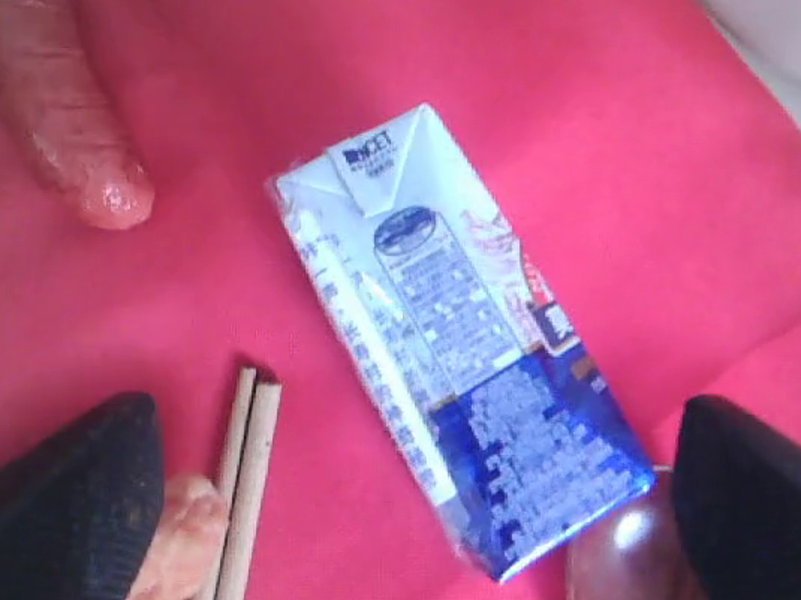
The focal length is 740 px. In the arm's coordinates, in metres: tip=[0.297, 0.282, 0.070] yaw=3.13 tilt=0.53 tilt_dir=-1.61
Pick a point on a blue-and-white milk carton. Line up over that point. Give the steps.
Blue-and-white milk carton: pixel (449, 332)
Going straight down, the gripper lands at: (416, 430)
Gap right in the image ≈ 0.008 m
Gap up in the image ≈ 0.021 m
Image right, in the arm's axes = (cos(yaw), sin(yaw)) = (cos(3.13), sin(3.13)) = (-1.000, 0.012)
Image up, in the arm's axes = (-sin(yaw), cos(yaw)) = (-0.012, -1.000)
Move = gap right · image right + gap up · image up = 0.008 · (-1.000, 0.012) + 0.021 · (-0.012, -1.000) = (-0.008, -0.021) m
Target = tip + move = (0.297, 0.282) + (-0.008, -0.021) = (0.289, 0.261) m
Length of the move = √((-0.008)² + (-0.021)²) = 0.022 m
Lined up to begin with (within 0.02 m)? 0.022 ≥ 0.02, so no
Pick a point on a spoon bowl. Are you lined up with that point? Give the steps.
Spoon bowl: pixel (637, 576)
Going straight down, the gripper lands at: (416, 430)
Gap right in the image ≈ 0.059 m
Gap up in the image ≈ -0.038 m
Image right, in the arm's axes = (cos(yaw), sin(yaw)) = (cos(3.13), sin(3.13)) = (-1.000, 0.012)
Image up, in the arm's axes = (-sin(yaw), cos(yaw)) = (-0.012, -1.000)
Move = gap right · image right + gap up · image up = 0.059 · (-1.000, 0.012) + (-0.038) · (-0.012, -1.000) = (-0.059, 0.039) m
Target = tip + move = (0.297, 0.282) + (-0.059, 0.039) = (0.238, 0.321) m
Length of the move = √((-0.059)² + 0.039²) = 0.071 m
Lined up (within 0.02 m)? 0.071 ≥ 0.02, so no
